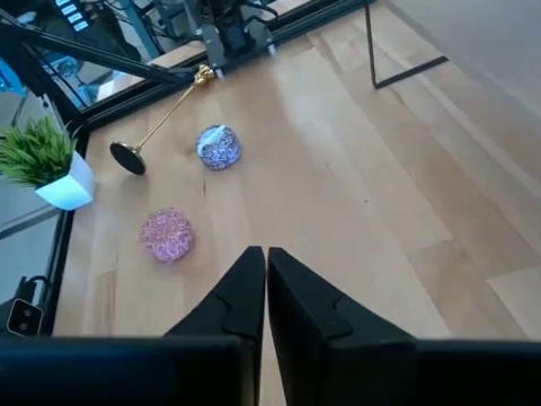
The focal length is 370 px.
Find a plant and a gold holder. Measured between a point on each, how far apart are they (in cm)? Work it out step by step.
Plant: pixel (34, 151), depth ~ 51.9 cm
Gold holder: pixel (126, 153), depth ~ 56.3 cm
Offset in the image plane ~ 12.0 cm
Depth offset = 56.3 - 51.9 = 4.4 cm
Total distance = sqrt(offset in the image plane**2 + depth offset**2) = sqrt(12.0**2 + 4.4**2) = 12.8 cm
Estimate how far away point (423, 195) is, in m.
0.382
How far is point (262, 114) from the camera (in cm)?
57.2
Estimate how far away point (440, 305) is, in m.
0.312
